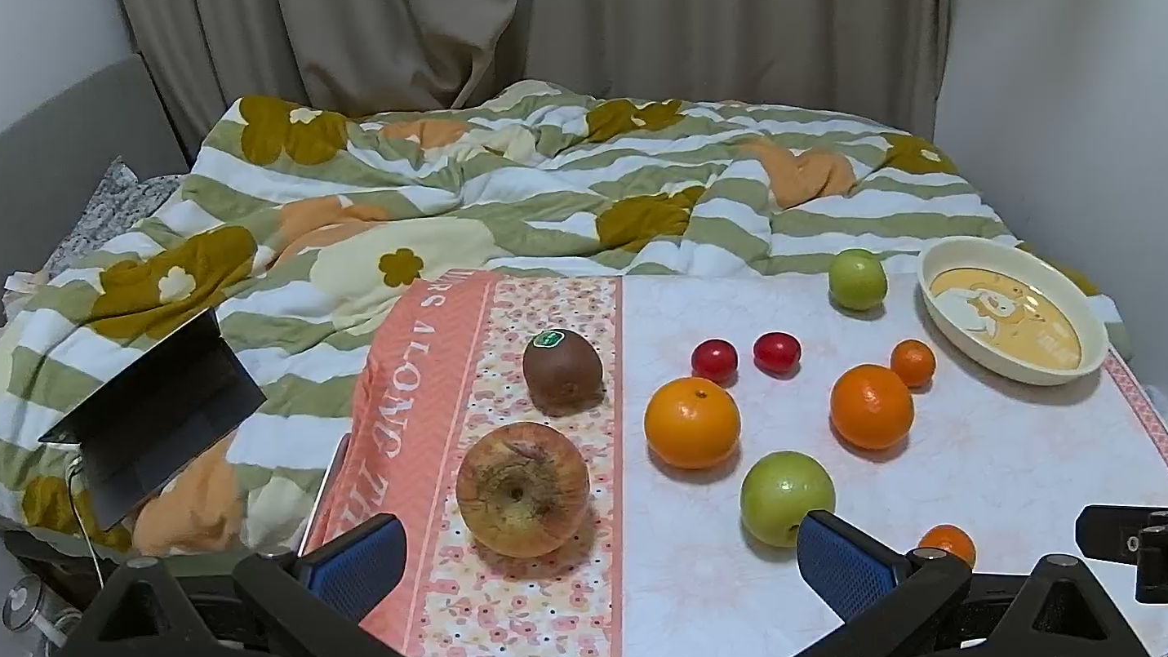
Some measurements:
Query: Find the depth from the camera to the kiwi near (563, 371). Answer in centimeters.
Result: 40.2
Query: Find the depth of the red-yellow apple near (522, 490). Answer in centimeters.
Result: 30.6
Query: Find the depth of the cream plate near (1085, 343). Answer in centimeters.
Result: 42.9
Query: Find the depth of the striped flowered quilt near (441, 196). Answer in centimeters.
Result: 102.2
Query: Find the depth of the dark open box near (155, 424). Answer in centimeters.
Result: 68.3
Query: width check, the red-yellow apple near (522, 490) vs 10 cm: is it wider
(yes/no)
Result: no
